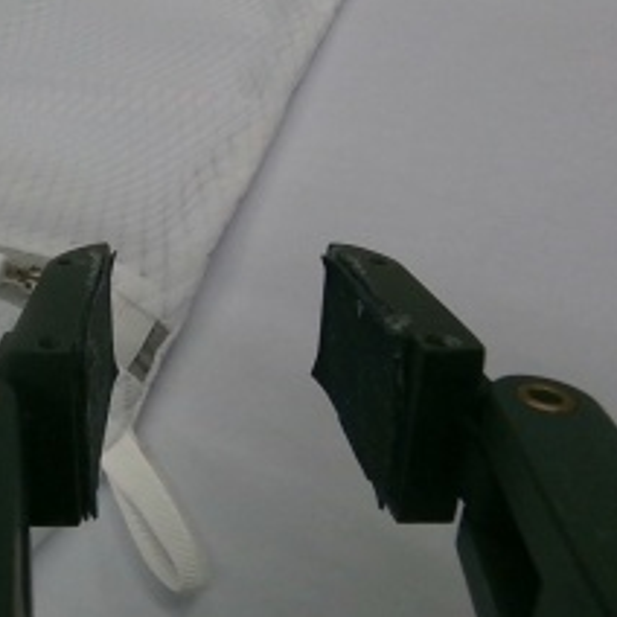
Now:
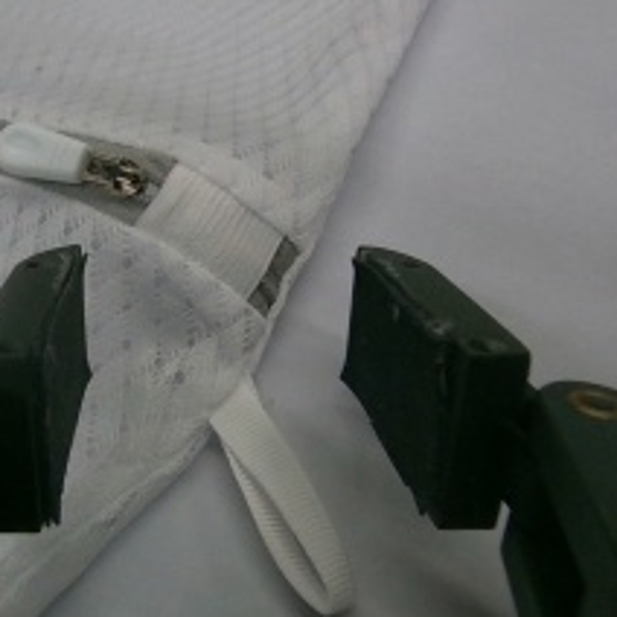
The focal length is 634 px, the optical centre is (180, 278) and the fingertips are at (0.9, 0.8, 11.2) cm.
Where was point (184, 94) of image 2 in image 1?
[83, 212]
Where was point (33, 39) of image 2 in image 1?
out of view
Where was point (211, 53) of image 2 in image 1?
[106, 177]
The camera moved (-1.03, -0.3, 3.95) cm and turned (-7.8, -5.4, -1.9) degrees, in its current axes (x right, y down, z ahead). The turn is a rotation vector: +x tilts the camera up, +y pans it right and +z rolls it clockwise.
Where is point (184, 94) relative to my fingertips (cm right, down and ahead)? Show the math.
Same point in image 1: (83, 212)
Lens distortion: small
Without the rotation = (83, 212) rotated by (7.8, 5.4, 1.9) degrees = (146, 122)
Parallax in x = 146 - 184 = -38 px
Pixels from centre = 146 - 180 = -34 px
Depth = (focal length × move right - pixels from centre × move ahead) / parallax = (634 × (-1.03) - (-34) × 3.95) / (-38) = (-653.02 - (-134.3)) / (-38) = -518.72 / (-38) = 13.7 cm
Right of the camera = (x - centre x) × depth / focal length = (184 - 180) × 13.7 / 634 = 0.1 cm
Down from the camera = (y - centre y) × depth / focal length = (94 - 278) × 13.7 / 634 = -4.0 cm
From the fingertips = (right, down, depth) - fingertips = (0.1, -4.0, 13.7) - (0.9, 0.8, 11.2) = (-0.8, -4.8, 2.5) cm
Between the fingers? no
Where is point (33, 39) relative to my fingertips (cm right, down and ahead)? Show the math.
Same point in image 1: out of view, so can't triangulate
Estimated depth ≈ 17.0 cm
Right of the camera = (x - centre x) × depth / focal length = (33 - 180) × 17.0 / 634 = -3.9 cm
Down from the camera = (y - centre y) × depth / focal length = (39 - 278) × 17.0 / 634 = -6.4 cm
From the fingertips = (right, down, depth) - fingertips = (-3.9, -6.4, 17.0) - (0.9, 0.8, 11.2) = (-4.8, -7.2, 5.8) cm
Between the fingers? no
